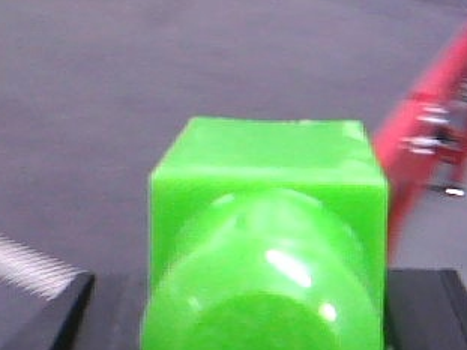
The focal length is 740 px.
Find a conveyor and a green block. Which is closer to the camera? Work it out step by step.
Conveyor: at (17, 83), depth: about 92.9 cm
Green block: at (259, 218), depth: about 9.2 cm
Compare the depths: 9.2 < 92.9
Answer: green block
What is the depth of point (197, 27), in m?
1.236
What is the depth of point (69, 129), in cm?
83.1
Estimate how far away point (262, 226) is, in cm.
9.0
